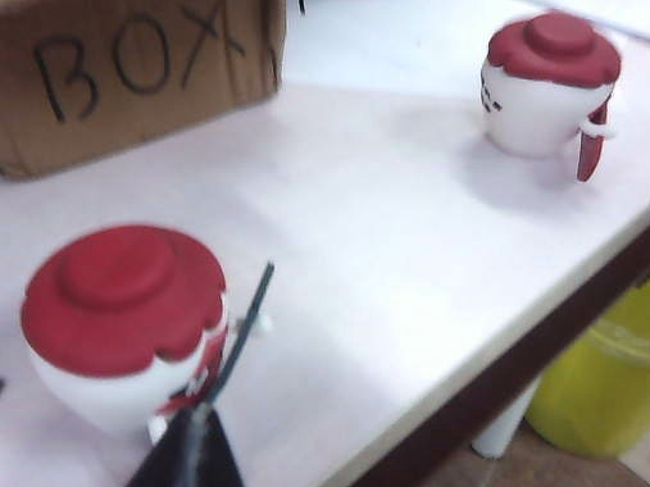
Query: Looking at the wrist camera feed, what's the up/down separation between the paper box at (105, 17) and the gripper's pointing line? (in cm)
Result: up by 1.2 cm
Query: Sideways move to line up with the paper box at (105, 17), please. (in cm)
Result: left by 7.3 cm
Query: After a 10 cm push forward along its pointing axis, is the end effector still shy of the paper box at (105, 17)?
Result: yes
